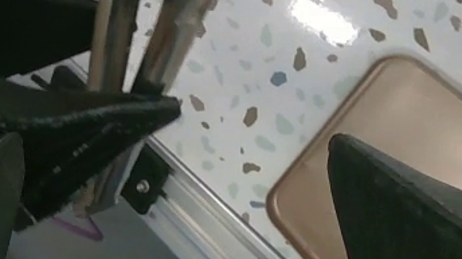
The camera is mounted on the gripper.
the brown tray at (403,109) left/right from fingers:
right: 16.3 centimetres
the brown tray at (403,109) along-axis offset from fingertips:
14.7 centimetres
